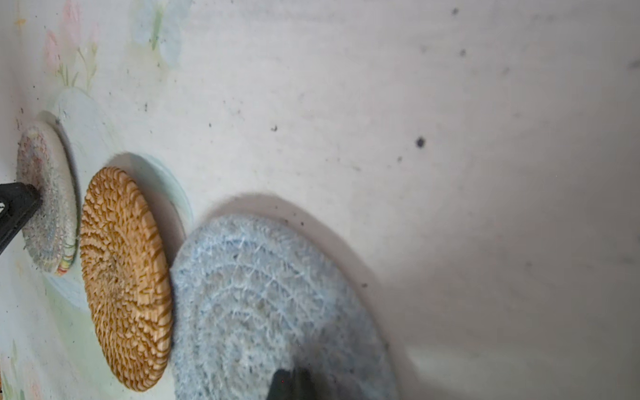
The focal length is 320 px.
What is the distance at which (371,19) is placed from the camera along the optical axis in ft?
0.26

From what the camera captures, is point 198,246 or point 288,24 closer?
point 288,24

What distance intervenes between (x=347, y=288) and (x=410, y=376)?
25 mm

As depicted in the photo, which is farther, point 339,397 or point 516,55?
point 339,397

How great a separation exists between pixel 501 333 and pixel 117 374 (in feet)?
0.58

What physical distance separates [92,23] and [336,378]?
7.72 inches

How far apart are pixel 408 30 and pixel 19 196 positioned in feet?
0.84

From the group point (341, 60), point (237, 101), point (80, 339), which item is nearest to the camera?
point (341, 60)

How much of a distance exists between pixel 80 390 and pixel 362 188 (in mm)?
282

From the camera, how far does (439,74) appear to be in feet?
0.24

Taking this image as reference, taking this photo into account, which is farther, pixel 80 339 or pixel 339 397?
pixel 80 339

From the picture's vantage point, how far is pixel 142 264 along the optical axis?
131mm

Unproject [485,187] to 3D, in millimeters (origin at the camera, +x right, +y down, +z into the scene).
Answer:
(34, -2, 71)

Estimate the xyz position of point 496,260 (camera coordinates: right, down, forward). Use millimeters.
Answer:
(37, 12, 71)

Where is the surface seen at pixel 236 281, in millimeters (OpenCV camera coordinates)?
(-29, 26, 107)

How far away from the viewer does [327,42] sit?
3.42 inches

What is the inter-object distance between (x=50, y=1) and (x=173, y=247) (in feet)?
0.58

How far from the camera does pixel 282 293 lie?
97mm

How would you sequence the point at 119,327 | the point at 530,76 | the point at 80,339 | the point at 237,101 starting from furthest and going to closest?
the point at 80,339 > the point at 119,327 > the point at 237,101 > the point at 530,76

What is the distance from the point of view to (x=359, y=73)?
83 mm

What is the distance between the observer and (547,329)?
2.65 inches

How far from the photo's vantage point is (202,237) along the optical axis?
0.369ft

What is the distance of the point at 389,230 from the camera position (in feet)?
0.27
